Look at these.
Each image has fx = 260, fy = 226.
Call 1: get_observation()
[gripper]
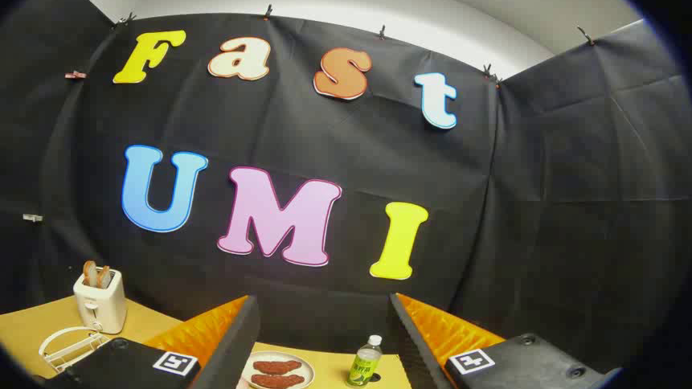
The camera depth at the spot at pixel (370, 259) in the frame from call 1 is 83 cm.
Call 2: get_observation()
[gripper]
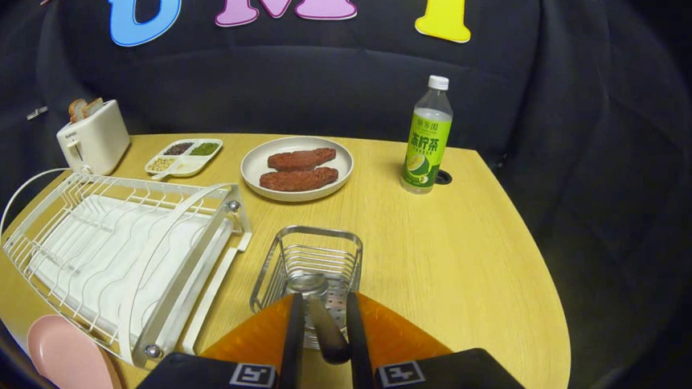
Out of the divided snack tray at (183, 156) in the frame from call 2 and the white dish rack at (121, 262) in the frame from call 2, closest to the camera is the white dish rack.
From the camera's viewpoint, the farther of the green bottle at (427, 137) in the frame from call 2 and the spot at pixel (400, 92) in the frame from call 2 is the spot at pixel (400, 92) in the frame from call 2.
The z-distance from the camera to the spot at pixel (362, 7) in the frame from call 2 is 47 cm.
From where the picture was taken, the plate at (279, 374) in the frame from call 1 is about 50 cm away.
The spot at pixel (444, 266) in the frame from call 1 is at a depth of 89 cm.
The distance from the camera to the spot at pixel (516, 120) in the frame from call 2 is 69 cm.
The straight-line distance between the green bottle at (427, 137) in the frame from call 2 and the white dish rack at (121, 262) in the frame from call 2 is 48 cm.
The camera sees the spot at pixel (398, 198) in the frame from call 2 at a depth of 42 cm.
